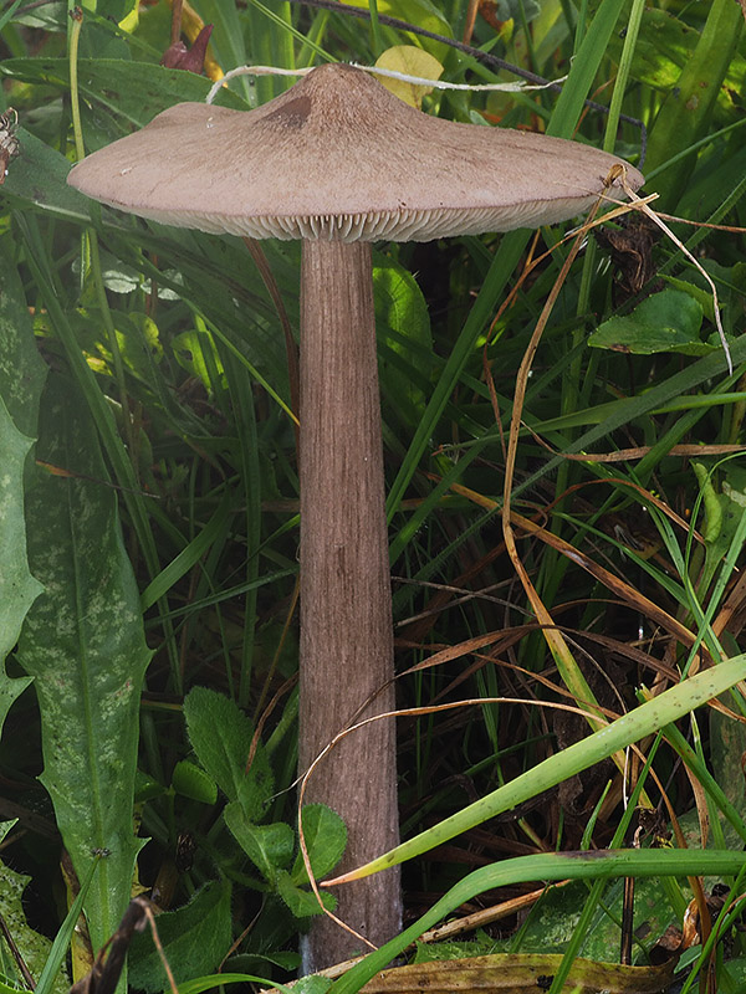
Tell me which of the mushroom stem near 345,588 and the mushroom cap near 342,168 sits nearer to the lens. The mushroom cap is the nearer one.
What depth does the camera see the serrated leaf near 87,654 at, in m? The depth is 0.213 m.
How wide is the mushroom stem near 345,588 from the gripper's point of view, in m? About 0.013 m.
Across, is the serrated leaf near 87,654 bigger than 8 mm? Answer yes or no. Yes.
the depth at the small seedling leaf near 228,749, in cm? Roughly 20.8 cm.
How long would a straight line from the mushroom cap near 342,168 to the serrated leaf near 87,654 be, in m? Just about 0.081 m.
